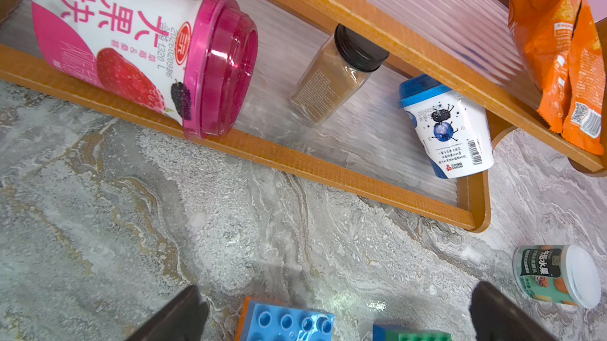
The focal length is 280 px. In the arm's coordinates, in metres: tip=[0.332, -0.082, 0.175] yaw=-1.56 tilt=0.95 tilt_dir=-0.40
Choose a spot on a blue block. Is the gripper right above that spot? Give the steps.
Blue block: at (286, 335)
Spot straight below the gripper: (241, 272)
Offset right in the picture ~ 0.028 m
Offset up in the picture ~ -0.036 m
Picture right, in the arm's axes = (cos(yaw), sin(yaw)) = (cos(-1.56), sin(-1.56)) = (0.011, -1.000)
Picture up, in the arm's axes = (-sin(yaw), cos(yaw)) = (1.000, 0.011)
Move = offset right * picture right + offset up * picture up = 0.028 * (0.011, -1.000) + (-0.036) * (1.000, 0.011) = (-0.036, -0.028) m
Goal = tip + move = (0.332, -0.082) + (-0.036, -0.028) = (0.296, -0.110) m
Distance to move = sqrt((-0.036)**2 + (-0.028)**2) = 0.046 m
Lined up (within 0.02 m)? 0.046 >= 0.02, so no
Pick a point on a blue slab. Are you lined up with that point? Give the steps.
Blue slab: at (379, 329)
Spot straight below the gripper: (241, 272)
Offset right in the picture ~ 0.130 m
Offset up in the picture ~ -0.048 m
Picture right, in the arm's axes = (cos(yaw), sin(yaw)) = (cos(-1.56), sin(-1.56)) = (0.011, -1.000)
Picture up, in the arm's axes = (-sin(yaw), cos(yaw)) = (1.000, 0.011)
Move = offset right * picture right + offset up * picture up = 0.130 * (0.011, -1.000) + (-0.048) * (1.000, 0.011) = (-0.047, -0.131) m
Goal = tip + move = (0.332, -0.082) + (-0.047, -0.131) = (0.285, -0.213) m
Distance to move = sqrt((-0.047)**2 + (-0.131)**2) = 0.139 m
Lined up (within 0.02 m)? 0.139 >= 0.02, so no
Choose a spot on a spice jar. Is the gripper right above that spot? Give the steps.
Spice jar: at (348, 57)
Spot straight below the gripper: (241, 272)
Offset right in the picture ~ 0.035 m
Offset up in the picture ~ 0.138 m
Picture right, in the arm's axes = (cos(yaw), sin(yaw)) = (cos(-1.56), sin(-1.56)) = (0.011, -1.000)
Picture up, in the arm's axes = (-sin(yaw), cos(yaw)) = (1.000, 0.011)
Move = offset right * picture right + offset up * picture up = 0.035 * (0.011, -1.000) + 0.138 * (1.000, 0.011) = (0.138, -0.033) m
Goal = tip + move = (0.332, -0.082) + (0.138, -0.033) = (0.470, -0.115) m
Distance to move = sqrt(0.138**2 + (-0.033)**2) = 0.142 m
Lined up (within 0.02 m)? 0.142 >= 0.02, so no
